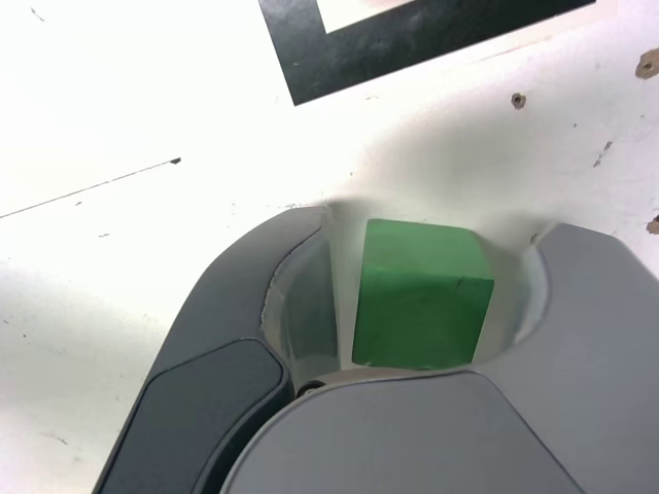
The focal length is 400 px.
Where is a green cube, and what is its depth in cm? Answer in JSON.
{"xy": [422, 293], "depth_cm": 11.9}
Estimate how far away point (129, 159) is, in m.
0.159
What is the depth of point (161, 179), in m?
0.161
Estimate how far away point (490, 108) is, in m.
0.135
